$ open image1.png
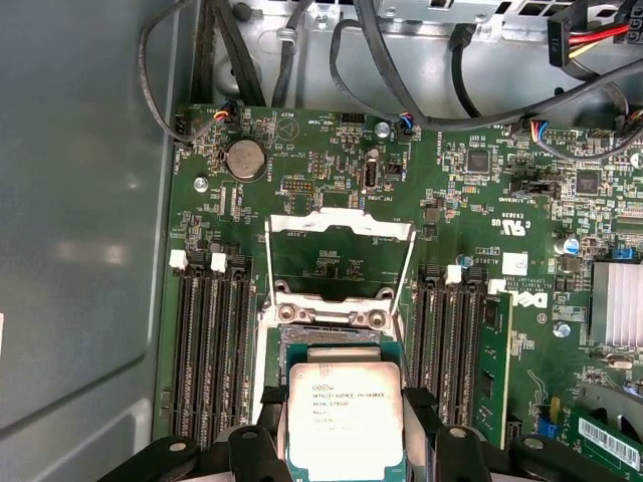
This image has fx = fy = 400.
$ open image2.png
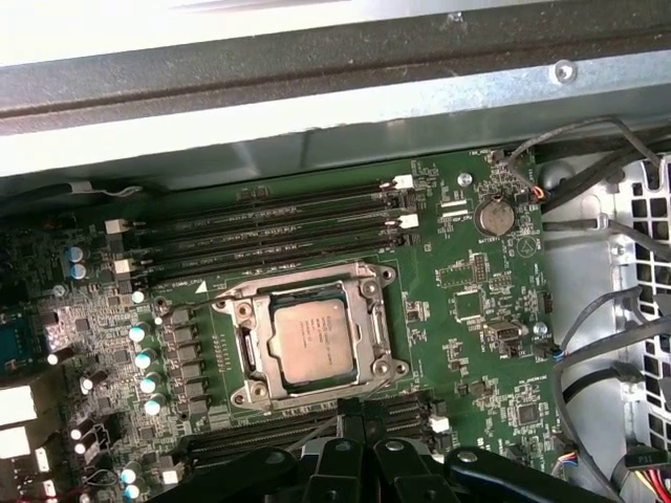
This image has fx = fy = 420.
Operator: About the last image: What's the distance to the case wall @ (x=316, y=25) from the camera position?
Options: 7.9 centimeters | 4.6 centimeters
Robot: 7.9 centimeters
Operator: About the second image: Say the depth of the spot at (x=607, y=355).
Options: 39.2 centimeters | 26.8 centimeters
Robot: 26.8 centimeters
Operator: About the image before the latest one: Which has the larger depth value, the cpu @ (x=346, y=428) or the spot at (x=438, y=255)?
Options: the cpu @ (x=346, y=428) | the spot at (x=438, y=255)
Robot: the spot at (x=438, y=255)
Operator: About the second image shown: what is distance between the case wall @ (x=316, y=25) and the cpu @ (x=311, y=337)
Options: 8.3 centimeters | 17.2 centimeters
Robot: 17.2 centimeters
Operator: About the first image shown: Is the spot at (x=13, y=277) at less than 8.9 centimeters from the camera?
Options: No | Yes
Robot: No
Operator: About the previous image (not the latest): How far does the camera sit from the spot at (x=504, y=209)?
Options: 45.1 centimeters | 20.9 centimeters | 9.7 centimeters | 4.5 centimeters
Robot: 20.9 centimeters
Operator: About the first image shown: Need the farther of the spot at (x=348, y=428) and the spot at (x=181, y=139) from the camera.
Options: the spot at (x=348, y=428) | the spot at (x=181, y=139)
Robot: the spot at (x=181, y=139)
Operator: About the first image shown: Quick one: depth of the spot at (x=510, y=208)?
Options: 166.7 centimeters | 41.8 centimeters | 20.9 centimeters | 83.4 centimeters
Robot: 20.9 centimeters
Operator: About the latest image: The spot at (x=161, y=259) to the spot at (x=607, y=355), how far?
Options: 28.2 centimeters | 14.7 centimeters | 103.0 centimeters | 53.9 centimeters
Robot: 28.2 centimeters
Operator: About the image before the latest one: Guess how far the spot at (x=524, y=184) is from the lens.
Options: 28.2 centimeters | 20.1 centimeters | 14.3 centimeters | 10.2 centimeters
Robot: 20.1 centimeters
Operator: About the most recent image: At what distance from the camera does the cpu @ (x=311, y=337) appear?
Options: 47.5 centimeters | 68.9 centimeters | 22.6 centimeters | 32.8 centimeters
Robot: 22.6 centimeters
